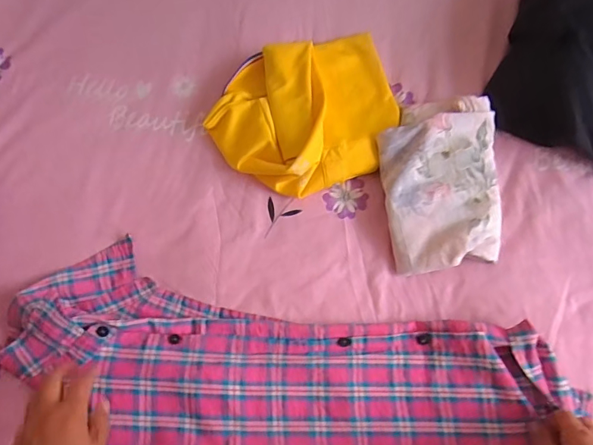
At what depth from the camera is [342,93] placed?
0.62 metres

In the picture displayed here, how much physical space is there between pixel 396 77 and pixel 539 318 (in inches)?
15.01

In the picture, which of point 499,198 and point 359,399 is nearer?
point 359,399

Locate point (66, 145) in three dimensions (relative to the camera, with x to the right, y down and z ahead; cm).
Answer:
(-31.4, -10.5, 60.4)

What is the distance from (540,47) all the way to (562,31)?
3.6 centimetres

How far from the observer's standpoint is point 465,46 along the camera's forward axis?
2.136 ft

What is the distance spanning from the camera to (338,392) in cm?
51.8

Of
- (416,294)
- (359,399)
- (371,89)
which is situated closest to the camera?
(359,399)

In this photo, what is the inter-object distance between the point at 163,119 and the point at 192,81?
0.232 feet

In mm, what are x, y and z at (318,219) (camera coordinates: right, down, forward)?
(29, -4, 588)

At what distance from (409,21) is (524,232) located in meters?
0.35

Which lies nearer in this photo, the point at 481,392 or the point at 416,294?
the point at 481,392

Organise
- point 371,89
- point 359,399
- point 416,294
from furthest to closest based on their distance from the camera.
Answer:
point 371,89 > point 416,294 > point 359,399

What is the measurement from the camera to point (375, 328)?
1.751ft

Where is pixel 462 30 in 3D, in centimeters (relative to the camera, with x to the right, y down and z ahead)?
(24.5, -28.5, 65.5)

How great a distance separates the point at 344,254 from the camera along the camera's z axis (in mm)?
579

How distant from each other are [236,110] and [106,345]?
1.104 feet

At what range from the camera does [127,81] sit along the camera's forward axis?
637 mm

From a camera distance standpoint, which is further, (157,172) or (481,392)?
(157,172)

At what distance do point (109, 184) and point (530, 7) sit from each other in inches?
24.33

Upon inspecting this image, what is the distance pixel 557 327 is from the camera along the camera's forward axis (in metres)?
0.55

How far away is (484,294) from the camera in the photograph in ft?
1.85

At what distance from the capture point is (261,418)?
1.655 ft
